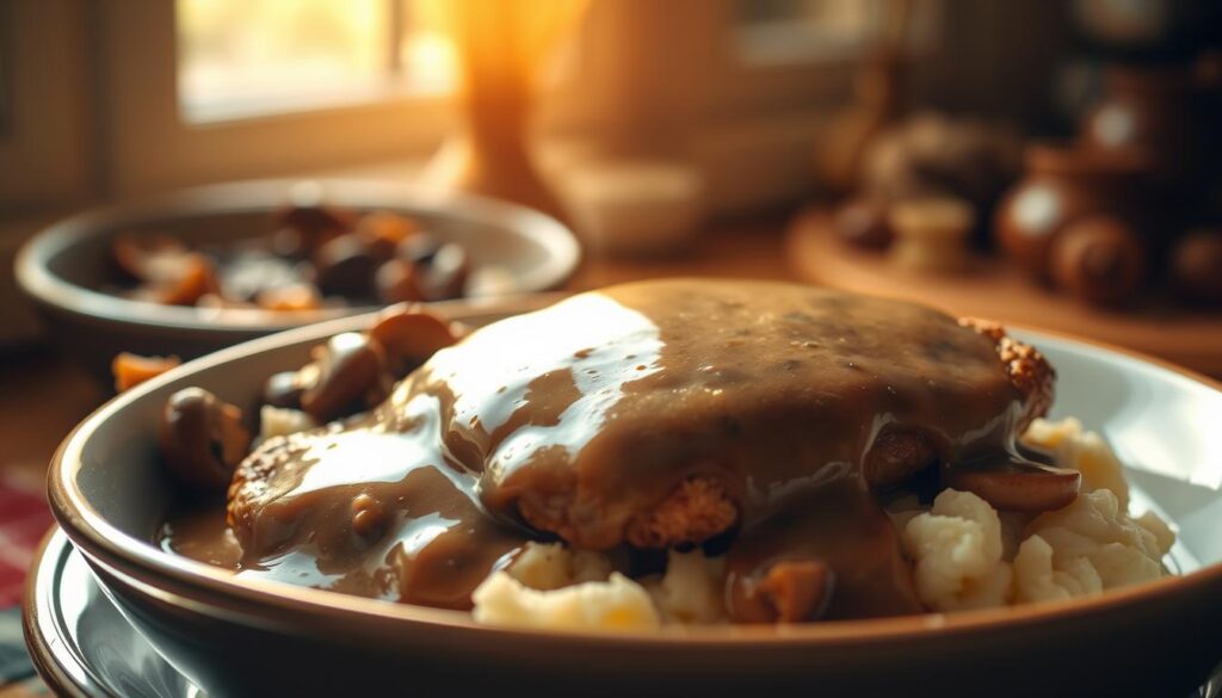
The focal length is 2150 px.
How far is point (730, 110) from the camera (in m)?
1.030
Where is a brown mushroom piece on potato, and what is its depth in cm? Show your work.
Position in the image: (202, 439)
Edges: (189, 388), (215, 492)
Span in pixels = √((215 − 189)² + (492 − 388)²) = 107 px
Actual span ≈ 2.1 cm
Distance from the camera = focal length × actual span ÷ span in pixels = 2150 × 2.1 ÷ 107 = 42.2 cm
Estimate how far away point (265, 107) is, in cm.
80.6
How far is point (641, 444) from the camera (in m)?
0.358
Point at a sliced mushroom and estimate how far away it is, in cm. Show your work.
Position in the image: (1017, 485)
Edges: (943, 479), (1077, 489)
Span in pixels = √((1077 − 943)² + (489 − 479)²) = 134 px
Actual span ≈ 2.4 cm
Distance from the camera = focal length × actual span ÷ span in pixels = 2150 × 2.4 ÷ 134 = 38.5 cm
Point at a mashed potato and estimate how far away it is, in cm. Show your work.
Position in the image: (927, 536)
Edges: (477, 609), (1162, 520)
Span in pixels = √((1162 − 477)² + (609 − 520)²) = 691 px
Actual span ≈ 11.6 cm
Distance from the camera = focal length × actual span ÷ span in pixels = 2150 × 11.6 ÷ 691 = 36.1 cm
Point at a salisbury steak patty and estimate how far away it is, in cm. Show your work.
Position in the image: (664, 414)
Edges: (236, 476), (1042, 365)
Span in pixels = √((1042 − 236)² + (476 − 365)²) = 814 px
Actual span ≈ 14.4 cm
Distance from the camera = focal length × actual span ÷ span in pixels = 2150 × 14.4 ÷ 814 = 38.0 cm
